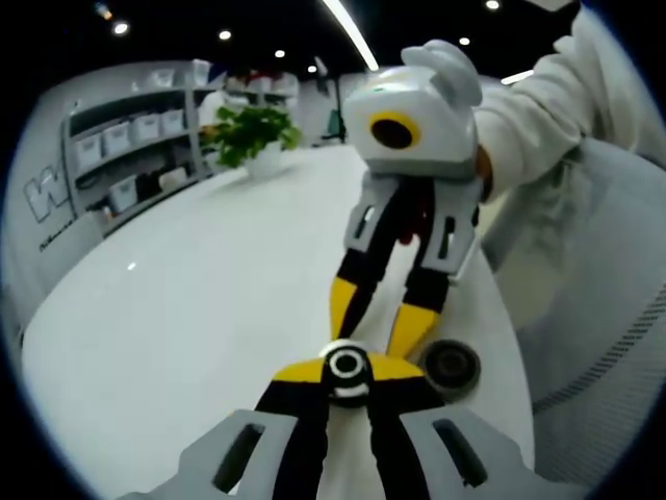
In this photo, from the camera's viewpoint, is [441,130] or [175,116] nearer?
[441,130]

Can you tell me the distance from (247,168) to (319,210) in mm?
513

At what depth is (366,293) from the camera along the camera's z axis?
5.85 inches

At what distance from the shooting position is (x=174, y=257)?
0.29m

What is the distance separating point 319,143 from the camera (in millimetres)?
1806

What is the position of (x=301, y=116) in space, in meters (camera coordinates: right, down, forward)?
(-0.909, -3.194, 4.304)

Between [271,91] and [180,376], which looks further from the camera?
[271,91]

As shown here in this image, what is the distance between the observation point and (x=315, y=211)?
38.0cm

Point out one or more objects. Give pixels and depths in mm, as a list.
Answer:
- leafy potted plant (252, 134): 607 mm

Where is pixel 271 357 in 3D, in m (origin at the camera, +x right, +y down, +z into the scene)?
(-0.052, 0.076, 0.145)

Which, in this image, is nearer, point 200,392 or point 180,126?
point 200,392

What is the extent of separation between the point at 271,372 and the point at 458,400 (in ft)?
0.42

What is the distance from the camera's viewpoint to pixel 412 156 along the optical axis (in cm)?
11.1

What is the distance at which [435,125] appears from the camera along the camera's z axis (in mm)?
87

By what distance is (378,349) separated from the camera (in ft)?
0.48

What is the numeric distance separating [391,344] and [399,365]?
24mm

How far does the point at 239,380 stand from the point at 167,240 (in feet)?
1.30

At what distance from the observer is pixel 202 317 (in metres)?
0.18
